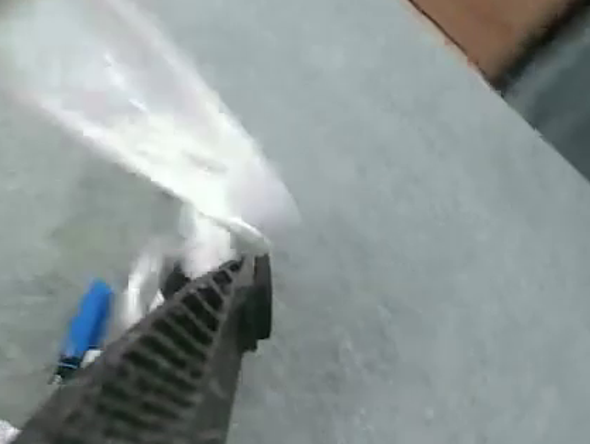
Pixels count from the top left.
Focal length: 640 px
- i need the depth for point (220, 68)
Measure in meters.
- I'd estimate 0.430 meters.
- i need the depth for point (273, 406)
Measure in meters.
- I'd estimate 0.356 meters.
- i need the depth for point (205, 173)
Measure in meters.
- I'd estimate 0.182 meters.
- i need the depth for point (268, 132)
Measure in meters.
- I'd estimate 0.424 meters.
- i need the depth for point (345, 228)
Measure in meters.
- I'd estimate 0.414 meters.
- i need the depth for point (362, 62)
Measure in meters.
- I'd estimate 0.475 meters.
